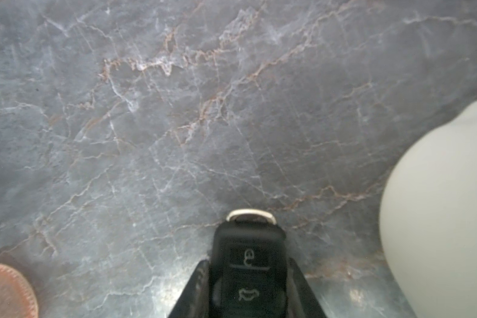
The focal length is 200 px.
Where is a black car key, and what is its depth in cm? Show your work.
Pixel: (247, 282)
Edge pixels: (209, 269), (286, 269)
Span in pixels = 286 − 209 = 77 px
Actual span ≈ 3.1 cm
Distance = focal length × actual span / span in pixels = 200 × 3.1 / 77 = 8.1 cm
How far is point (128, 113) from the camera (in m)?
0.10
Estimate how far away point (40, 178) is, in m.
0.11
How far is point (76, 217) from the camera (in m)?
0.11
